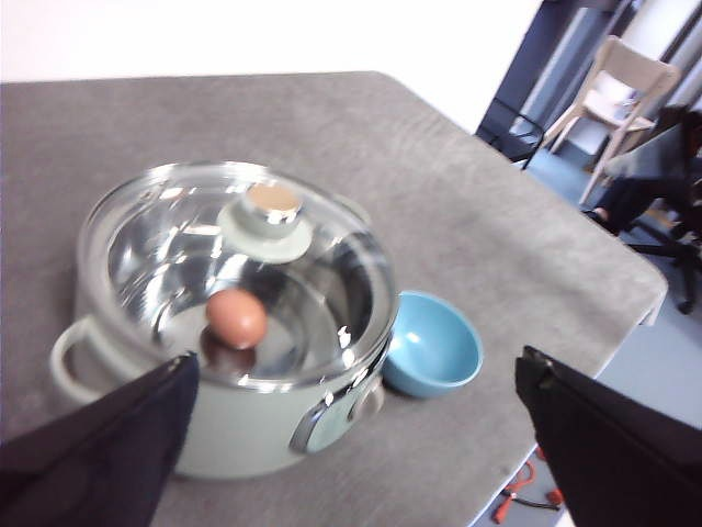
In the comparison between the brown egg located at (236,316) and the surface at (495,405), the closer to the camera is the brown egg located at (236,316).
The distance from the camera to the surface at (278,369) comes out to 46.2 cm.
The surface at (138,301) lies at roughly 41.6 cm from the camera.
